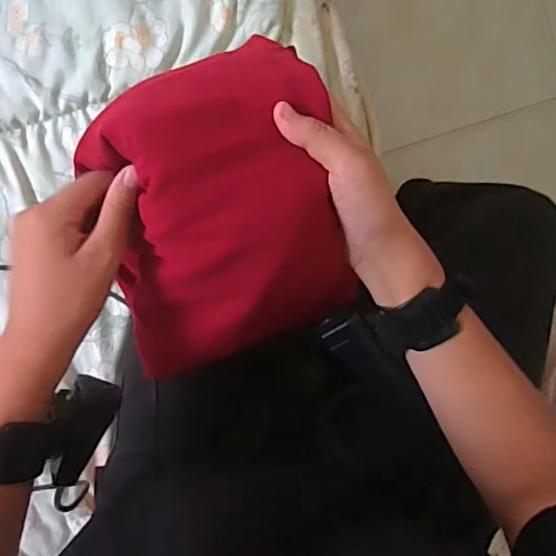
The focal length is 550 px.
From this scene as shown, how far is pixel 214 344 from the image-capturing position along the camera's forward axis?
1.241 ft

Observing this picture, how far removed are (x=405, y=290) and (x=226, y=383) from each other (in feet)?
0.613

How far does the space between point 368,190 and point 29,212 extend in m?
0.200

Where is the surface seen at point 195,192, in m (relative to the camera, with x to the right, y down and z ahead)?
(-0.046, -0.048, 0.304)

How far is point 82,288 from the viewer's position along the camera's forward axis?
12.38 inches

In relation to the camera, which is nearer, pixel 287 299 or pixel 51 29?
pixel 287 299

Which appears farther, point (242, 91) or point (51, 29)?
point (51, 29)

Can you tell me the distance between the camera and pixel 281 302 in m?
0.374

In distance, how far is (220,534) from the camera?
27.2 cm

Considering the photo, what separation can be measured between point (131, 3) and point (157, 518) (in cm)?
47.0

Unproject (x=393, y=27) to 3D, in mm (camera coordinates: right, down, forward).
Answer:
(271, -589, 1278)

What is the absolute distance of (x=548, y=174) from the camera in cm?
112.6

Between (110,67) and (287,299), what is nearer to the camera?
(287,299)

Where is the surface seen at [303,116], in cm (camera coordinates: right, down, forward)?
(1.5, -9.5, 31.8)

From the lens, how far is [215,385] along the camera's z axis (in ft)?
1.538

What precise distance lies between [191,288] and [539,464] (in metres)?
0.251

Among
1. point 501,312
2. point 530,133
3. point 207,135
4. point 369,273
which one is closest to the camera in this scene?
point 207,135

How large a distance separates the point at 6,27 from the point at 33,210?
1.026 feet

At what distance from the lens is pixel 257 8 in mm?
544

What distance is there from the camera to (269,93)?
317 mm

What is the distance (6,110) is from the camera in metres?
0.525

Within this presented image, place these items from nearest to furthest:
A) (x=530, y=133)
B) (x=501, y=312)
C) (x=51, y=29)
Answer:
1. (x=51, y=29)
2. (x=501, y=312)
3. (x=530, y=133)

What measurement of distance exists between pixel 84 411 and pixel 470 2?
125.1 centimetres
